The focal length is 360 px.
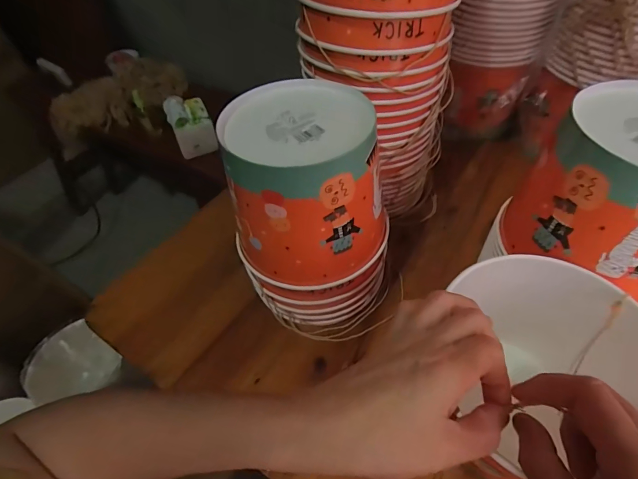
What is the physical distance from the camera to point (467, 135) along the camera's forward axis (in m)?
0.602

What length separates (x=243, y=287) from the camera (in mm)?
451

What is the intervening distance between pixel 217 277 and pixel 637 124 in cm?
45.3

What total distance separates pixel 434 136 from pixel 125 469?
0.433 m

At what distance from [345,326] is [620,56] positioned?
0.452 meters

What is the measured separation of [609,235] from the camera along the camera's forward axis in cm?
24.6

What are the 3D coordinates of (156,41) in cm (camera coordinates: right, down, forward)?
(-58.4, -72.3, 136.9)

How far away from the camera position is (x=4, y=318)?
2.658 feet

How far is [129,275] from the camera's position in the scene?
468mm

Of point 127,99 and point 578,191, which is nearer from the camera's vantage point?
point 578,191

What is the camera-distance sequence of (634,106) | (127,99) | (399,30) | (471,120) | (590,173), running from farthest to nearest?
1. (127,99)
2. (471,120)
3. (399,30)
4. (634,106)
5. (590,173)

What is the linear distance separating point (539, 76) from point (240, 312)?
0.518 metres

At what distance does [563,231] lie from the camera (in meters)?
0.270

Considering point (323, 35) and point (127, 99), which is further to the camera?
point (127, 99)

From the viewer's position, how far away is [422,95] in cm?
39.1

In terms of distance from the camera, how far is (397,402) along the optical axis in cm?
18.0

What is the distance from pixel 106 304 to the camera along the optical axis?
0.446 metres

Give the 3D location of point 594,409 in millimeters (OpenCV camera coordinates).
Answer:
(135, 83, 163)

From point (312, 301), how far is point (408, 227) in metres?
0.184

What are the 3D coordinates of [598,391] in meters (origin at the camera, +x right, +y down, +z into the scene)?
(0.140, 0.076, 0.166)

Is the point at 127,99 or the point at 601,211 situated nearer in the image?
the point at 601,211

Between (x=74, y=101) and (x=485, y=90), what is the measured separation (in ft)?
3.696

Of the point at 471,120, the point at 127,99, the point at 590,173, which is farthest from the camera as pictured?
the point at 127,99
